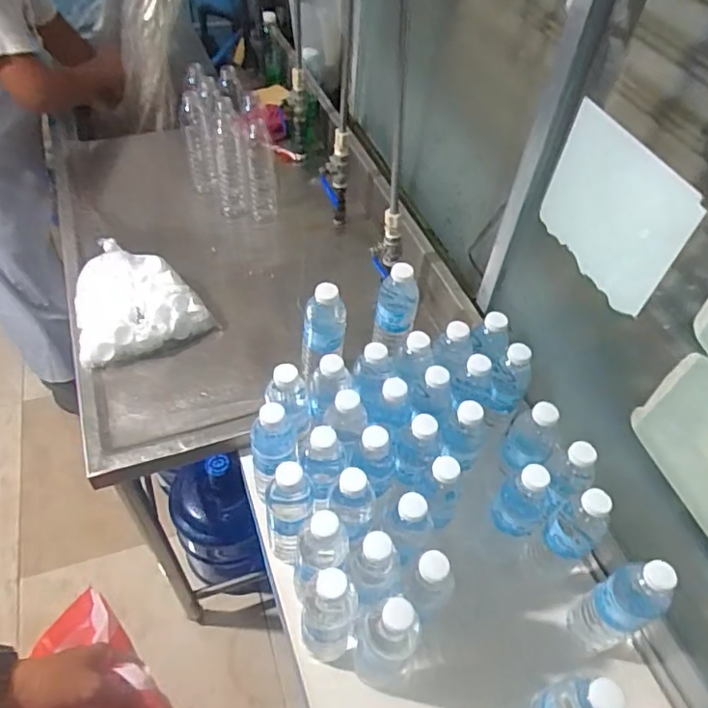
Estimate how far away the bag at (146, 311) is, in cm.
99.7
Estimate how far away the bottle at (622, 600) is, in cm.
68.2
